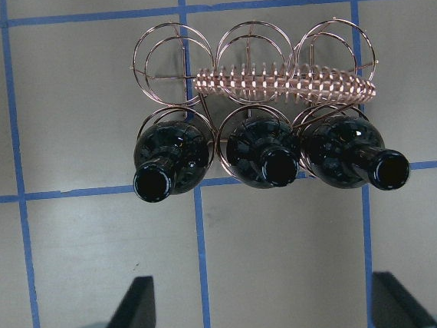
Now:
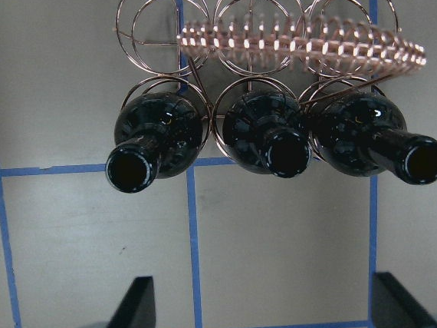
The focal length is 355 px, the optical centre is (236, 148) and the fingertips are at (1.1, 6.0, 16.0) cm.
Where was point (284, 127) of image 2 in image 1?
[278, 146]
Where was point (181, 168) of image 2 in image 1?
[191, 185]
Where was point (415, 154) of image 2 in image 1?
[384, 165]
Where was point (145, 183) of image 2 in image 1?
[165, 194]
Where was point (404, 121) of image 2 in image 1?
[382, 140]
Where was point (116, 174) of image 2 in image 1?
[142, 187]
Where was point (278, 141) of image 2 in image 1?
[271, 157]
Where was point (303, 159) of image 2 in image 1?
[292, 170]
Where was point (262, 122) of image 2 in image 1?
[260, 143]
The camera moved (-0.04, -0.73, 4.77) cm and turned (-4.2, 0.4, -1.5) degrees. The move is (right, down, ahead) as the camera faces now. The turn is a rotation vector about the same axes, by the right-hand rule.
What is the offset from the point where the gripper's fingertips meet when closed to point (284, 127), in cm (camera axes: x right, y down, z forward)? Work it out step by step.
Same point in image 1: (278, 146)
Lens distortion: small
With the camera's turn undone = (278, 146) rotated by (4.2, -0.4, 1.5) degrees = (276, 121)
Shift in x = 276 - 284 = -8 px, too small to triangulate
Depth by eye ≈ 20.9 cm
Right of the camera = (x - centre x) · depth / focal length = (284 - 236) · 20.9 / 355 = 2.8 cm
Down from the camera = (y - centre y) · depth / focal length = (127 - 148) · 20.9 / 355 = -1.2 cm
From the fingertips = (right, down, depth) - fingertips = (2.8, -1.2, 20.9) - (1.1, 6.0, 16.0) = (1.7, -7.2, 4.9) cm
Is that point where the fingertips would close? no
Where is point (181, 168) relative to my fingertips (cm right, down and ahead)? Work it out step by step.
Same point in image 1: (191, 185)
Lens distortion: small, but the parallax is too slight for a reliable depth
Depth by eye ≈ 28.2 cm
Right of the camera = (x - centre x) · depth / focal length = (181 - 236) · 28.2 / 355 = -4.4 cm
Down from the camera = (y - centre y) · depth / focal length = (168 - 148) · 28.2 / 355 = 1.6 cm
From the fingertips = (right, down, depth) - fingertips = (-4.4, 1.6, 28.2) - (1.1, 6.0, 16.0) = (-5.5, -4.4, 12.2) cm
Is that point where the fingertips would close? no
